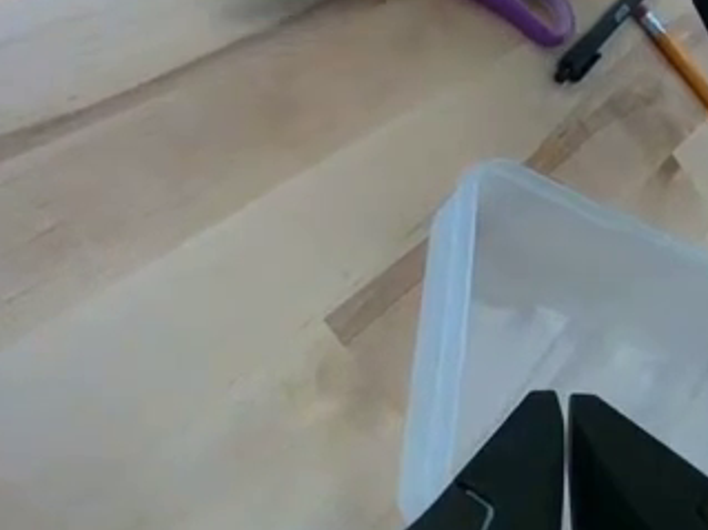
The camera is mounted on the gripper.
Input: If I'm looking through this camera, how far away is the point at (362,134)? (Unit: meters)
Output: roughly 0.285 m
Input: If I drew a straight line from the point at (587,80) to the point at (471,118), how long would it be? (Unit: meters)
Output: roughly 0.089 m
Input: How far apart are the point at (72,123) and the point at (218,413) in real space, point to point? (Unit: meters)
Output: roughly 0.099 m
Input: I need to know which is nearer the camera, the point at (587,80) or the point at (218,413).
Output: the point at (218,413)
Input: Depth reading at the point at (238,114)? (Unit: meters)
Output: roughly 0.265 m
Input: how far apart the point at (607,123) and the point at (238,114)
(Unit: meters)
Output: roughly 0.191 m
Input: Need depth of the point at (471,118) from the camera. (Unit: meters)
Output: roughly 0.313 m
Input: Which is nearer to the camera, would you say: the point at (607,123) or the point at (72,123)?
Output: the point at (72,123)
